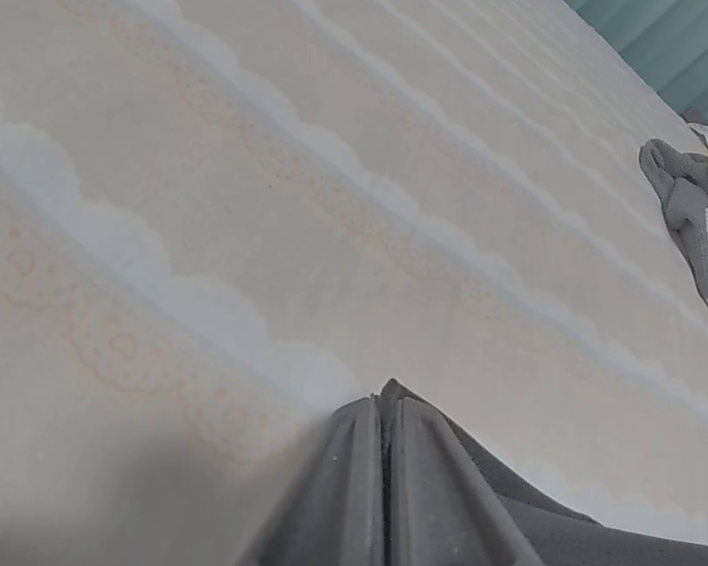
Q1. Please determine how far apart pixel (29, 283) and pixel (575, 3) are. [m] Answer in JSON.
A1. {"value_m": 1.571}

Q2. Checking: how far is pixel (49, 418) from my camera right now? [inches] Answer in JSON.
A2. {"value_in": 3.0}

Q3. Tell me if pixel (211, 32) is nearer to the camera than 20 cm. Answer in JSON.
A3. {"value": true}

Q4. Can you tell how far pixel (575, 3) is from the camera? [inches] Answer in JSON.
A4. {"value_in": 44.7}

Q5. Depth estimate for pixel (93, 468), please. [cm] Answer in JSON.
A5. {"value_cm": 7.8}

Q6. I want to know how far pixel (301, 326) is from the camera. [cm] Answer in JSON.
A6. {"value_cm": 11.6}

